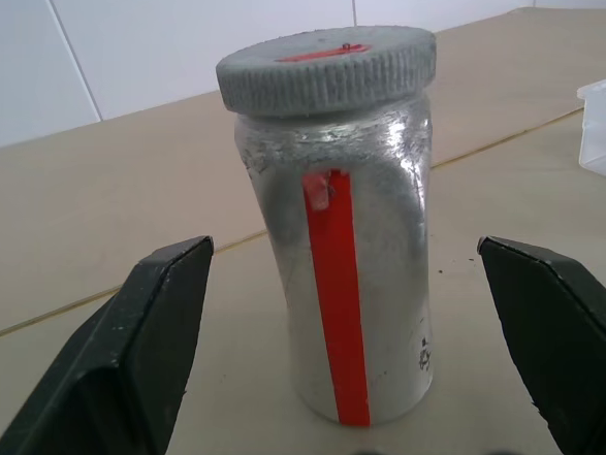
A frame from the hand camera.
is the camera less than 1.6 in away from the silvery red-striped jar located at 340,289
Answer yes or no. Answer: no
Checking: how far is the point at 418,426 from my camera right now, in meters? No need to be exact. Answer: 0.12 m
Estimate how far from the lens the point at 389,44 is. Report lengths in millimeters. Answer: 75 mm
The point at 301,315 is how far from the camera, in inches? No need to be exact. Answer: 4 in
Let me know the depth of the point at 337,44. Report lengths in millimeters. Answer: 79 mm
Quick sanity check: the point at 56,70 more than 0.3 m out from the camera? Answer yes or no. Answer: yes
